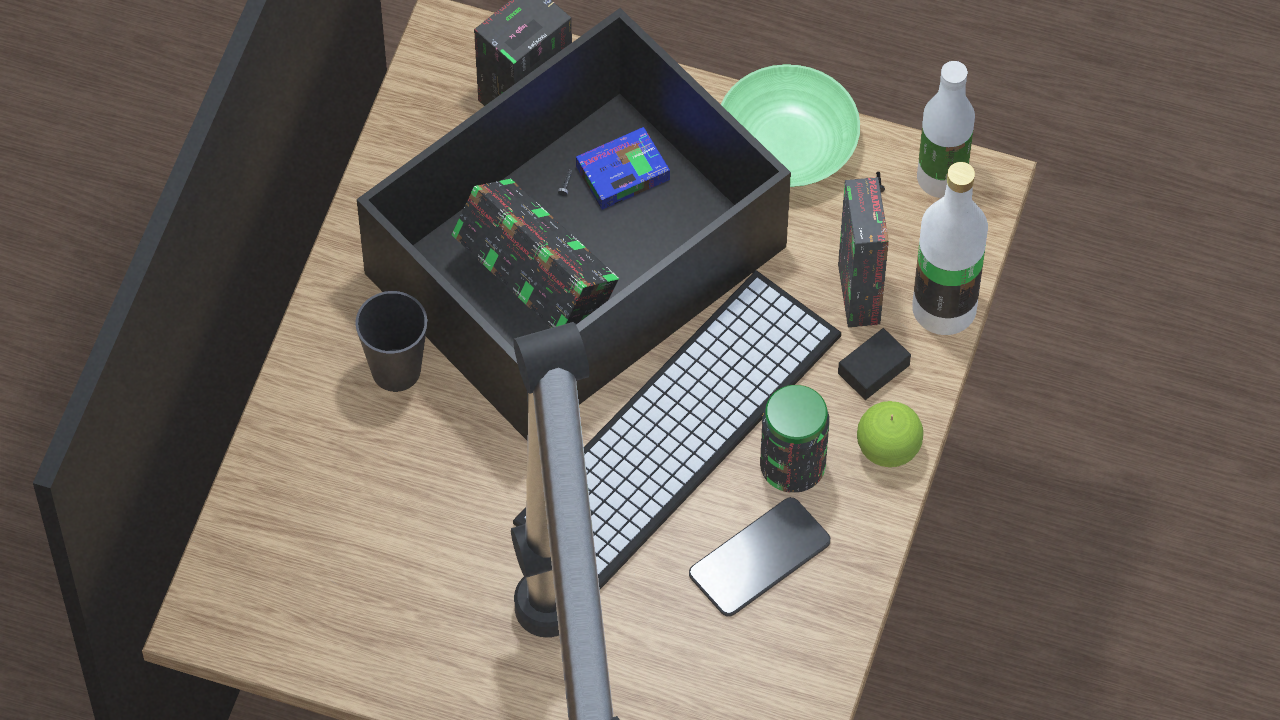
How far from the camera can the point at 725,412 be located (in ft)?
16.541

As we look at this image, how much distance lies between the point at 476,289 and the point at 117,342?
1.936 ft

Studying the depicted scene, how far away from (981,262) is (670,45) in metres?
1.307

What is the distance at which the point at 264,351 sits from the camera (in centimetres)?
533.6

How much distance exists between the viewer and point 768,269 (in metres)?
5.154

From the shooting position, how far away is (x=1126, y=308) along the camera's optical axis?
19.714ft

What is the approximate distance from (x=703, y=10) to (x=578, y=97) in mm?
1078

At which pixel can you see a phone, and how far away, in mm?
(759, 556), 4962 mm

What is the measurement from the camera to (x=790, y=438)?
4896mm

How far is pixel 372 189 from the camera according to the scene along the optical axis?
16.430ft

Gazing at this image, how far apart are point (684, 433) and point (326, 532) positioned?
0.427 m

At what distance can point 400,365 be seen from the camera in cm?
500.3

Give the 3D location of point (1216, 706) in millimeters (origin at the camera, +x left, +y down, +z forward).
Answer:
(-755, 454, 5719)

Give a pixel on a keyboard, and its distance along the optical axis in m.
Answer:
(695,414), 5.040 m

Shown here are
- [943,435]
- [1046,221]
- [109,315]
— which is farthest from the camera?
[1046,221]

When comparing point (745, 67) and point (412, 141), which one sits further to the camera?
point (745, 67)

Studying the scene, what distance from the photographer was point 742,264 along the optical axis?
5.112 metres

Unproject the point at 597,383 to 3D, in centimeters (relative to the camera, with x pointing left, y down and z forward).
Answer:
(4.9, 2.7, 505.9)

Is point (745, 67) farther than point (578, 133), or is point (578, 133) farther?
point (745, 67)
